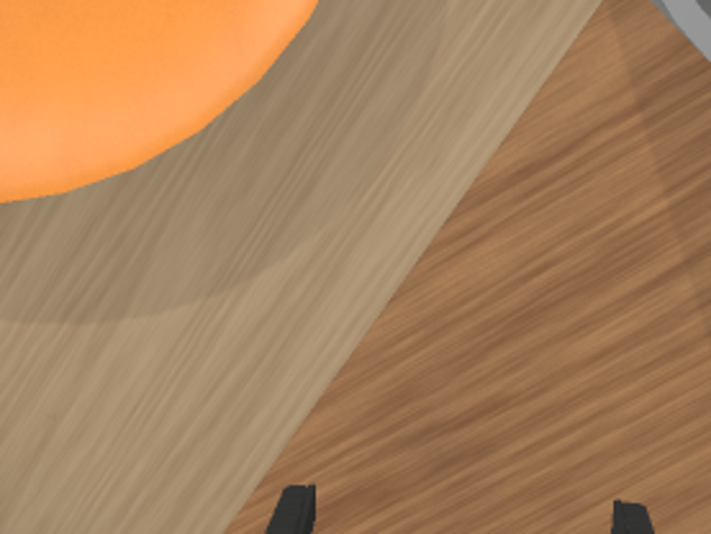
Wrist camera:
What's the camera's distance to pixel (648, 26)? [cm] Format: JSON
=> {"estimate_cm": 19.9}
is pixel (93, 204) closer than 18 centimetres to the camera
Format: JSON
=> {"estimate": false}
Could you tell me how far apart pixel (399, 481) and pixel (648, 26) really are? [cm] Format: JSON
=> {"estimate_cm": 11.2}
